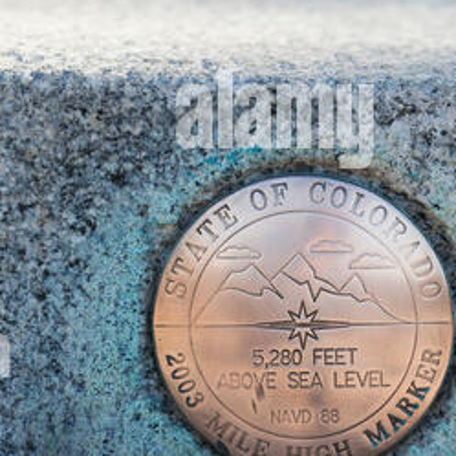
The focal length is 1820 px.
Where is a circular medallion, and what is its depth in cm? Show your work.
Location: (304, 325)
Edge pixels: (191, 226), (414, 423)
Size in pixels = sqrt((414 - 191)**2 + (423 - 226)**2) = 298 px
True size ~ 9.0 cm
Depth = focal length * true size / size in pixels = 1820 * 9.0 / 298 = 55.0 cm
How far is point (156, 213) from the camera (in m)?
0.550
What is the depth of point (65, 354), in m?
0.552
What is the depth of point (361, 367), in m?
0.552
